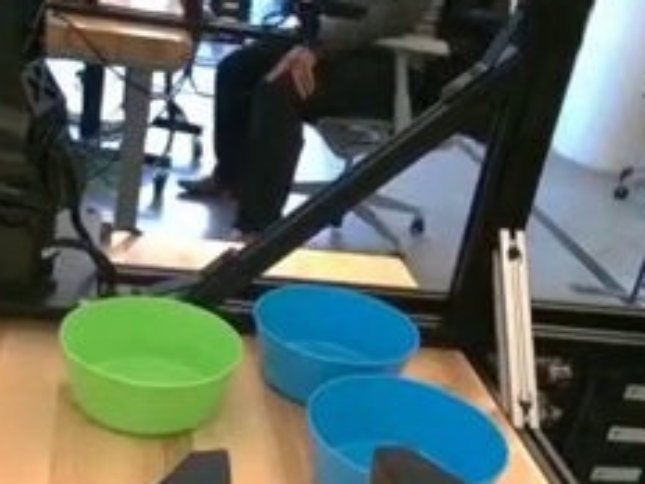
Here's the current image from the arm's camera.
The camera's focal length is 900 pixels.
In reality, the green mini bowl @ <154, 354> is 0.11 metres wide.
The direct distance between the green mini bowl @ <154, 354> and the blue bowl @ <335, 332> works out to 0.14 metres.
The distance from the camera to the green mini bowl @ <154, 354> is 0.63 metres.
